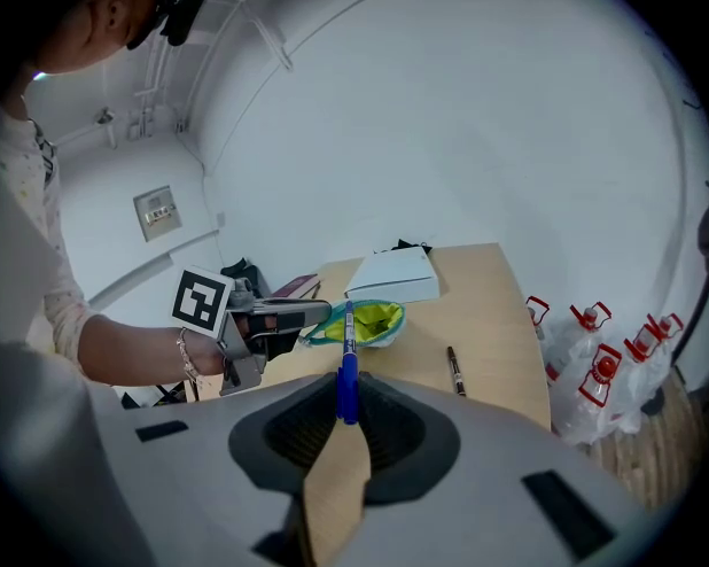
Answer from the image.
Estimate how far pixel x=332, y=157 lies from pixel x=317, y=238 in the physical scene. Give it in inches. Around 19.7 inches.
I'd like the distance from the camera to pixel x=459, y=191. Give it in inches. Around 23.4 inches.
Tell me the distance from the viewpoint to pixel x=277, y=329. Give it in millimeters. Around 188 millimeters.
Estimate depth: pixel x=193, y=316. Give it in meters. Around 0.133 meters.
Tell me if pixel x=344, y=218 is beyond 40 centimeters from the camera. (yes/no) Yes.
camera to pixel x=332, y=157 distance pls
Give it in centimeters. Around 79.0 centimeters.
